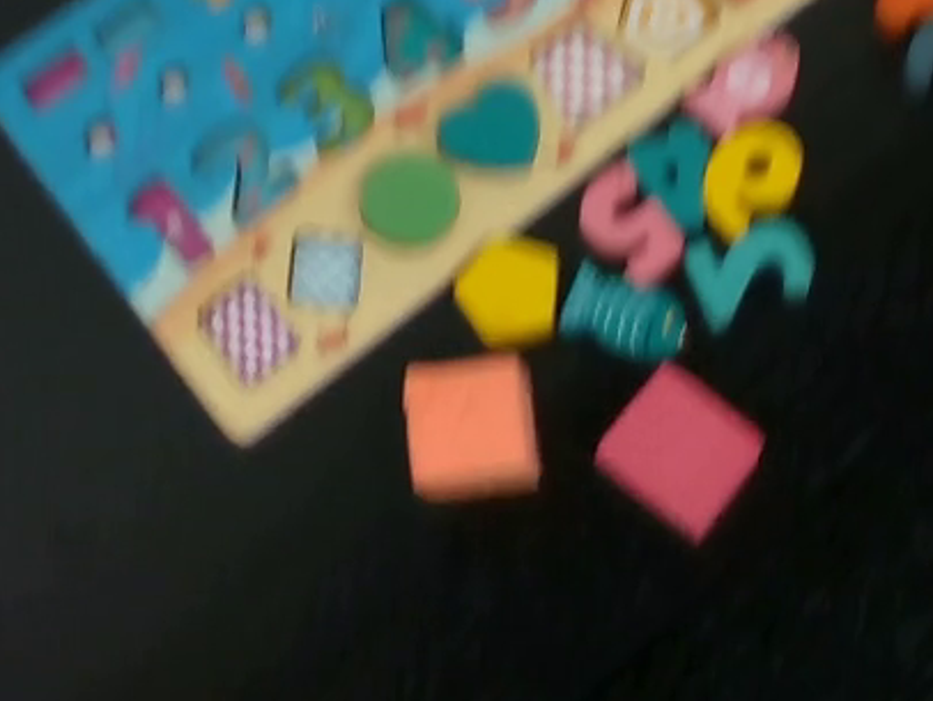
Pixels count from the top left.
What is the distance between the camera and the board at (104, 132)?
The depth is 51.8 centimetres.

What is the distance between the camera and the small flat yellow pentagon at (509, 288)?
The depth is 47.2 centimetres.

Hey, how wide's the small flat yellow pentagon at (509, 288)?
roughly 3.5 centimetres

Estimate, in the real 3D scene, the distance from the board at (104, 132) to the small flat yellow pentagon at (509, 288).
Roughly 16.6 centimetres.

